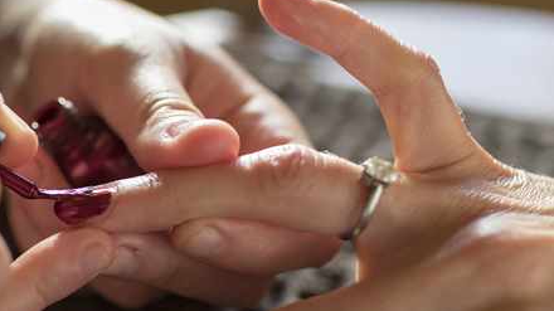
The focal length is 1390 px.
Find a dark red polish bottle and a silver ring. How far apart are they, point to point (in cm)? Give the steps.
Dark red polish bottle: at (82, 145), depth: about 35.0 cm
Silver ring: at (375, 188), depth: about 31.5 cm
Difference in the image plane: about 6.8 cm
Depth difference = 35.0 - 31.5 = 3.5 cm
Straight-line distance = sqrt(difference in the image plane^2 + depth difference^2) = sqrt(6.8^2 + 3.5^2) = 7.6 cm
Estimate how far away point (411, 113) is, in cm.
31.9
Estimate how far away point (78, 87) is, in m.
0.368
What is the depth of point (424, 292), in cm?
29.3
